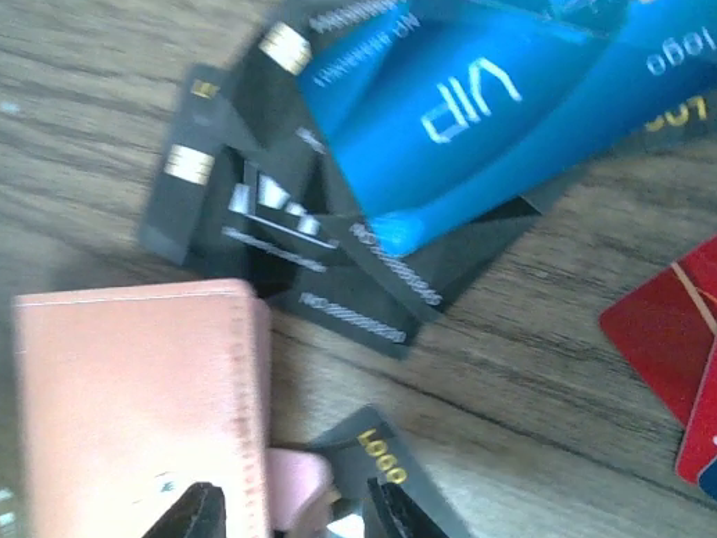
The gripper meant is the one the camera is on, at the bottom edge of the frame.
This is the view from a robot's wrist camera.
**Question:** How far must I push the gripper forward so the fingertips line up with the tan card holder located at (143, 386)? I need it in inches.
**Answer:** The tan card holder located at (143, 386): 1.7 inches.

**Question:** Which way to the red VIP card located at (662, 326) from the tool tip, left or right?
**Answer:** Right, I think.

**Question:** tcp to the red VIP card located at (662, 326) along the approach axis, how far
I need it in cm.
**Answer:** 3.2 centimeters.

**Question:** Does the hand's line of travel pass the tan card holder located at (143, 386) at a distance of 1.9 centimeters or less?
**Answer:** no

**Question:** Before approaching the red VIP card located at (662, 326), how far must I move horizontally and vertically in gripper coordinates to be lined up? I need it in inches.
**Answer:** It's 3.1 inches right and 0.9 inches up in the gripper's frame.

